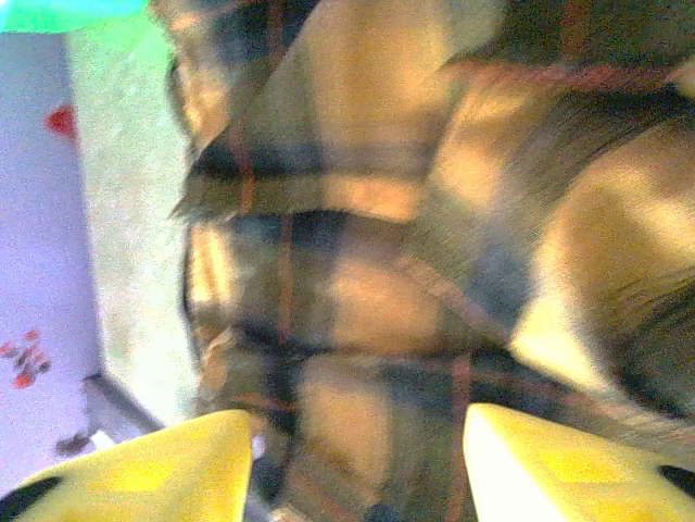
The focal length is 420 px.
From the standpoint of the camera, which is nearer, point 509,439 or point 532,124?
point 509,439

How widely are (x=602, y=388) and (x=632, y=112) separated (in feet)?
0.242

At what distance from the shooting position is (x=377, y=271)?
18.9cm

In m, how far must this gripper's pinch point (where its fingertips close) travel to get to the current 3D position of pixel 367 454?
0.128

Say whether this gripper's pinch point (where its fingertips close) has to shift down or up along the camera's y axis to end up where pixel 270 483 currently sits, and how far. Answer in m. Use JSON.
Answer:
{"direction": "down", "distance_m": 0.088}

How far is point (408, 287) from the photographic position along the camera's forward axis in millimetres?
179

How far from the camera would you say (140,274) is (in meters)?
0.375

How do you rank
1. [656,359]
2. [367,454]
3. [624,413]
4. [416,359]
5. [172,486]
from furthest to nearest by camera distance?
1. [367,454]
2. [416,359]
3. [624,413]
4. [656,359]
5. [172,486]

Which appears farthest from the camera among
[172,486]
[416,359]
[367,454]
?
[367,454]

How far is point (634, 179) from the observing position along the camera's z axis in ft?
0.301

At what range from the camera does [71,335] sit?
0.526 meters

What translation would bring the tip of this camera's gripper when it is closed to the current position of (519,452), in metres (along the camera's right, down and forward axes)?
(0.026, -0.005, -0.025)

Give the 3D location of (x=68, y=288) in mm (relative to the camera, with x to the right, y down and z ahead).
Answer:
(-347, 33, 515)

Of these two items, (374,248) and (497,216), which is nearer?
(497,216)

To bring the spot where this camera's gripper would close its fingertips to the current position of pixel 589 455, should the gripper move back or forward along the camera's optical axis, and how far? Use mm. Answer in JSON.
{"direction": "back", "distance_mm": 23}

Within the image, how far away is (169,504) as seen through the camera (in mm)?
57

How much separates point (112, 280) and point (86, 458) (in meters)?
0.405

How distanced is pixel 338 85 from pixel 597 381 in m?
0.131

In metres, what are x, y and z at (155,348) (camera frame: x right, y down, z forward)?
(-0.175, 0.078, 0.377)

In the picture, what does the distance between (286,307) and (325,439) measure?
7.4 centimetres

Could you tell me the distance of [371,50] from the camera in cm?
14.9

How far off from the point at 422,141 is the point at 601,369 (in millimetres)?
95

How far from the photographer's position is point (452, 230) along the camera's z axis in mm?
153

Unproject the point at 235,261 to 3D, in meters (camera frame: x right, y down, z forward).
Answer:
(-0.069, 0.000, 0.253)

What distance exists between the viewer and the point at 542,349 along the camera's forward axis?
130mm

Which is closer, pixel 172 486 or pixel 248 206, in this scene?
pixel 172 486

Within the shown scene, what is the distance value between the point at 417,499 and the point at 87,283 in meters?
0.504
